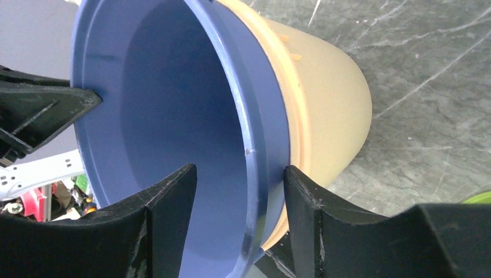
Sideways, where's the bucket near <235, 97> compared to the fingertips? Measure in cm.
Left: 0.1 centimeters.
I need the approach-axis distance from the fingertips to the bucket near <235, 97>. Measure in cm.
1.1 centimeters.
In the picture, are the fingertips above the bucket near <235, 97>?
No.
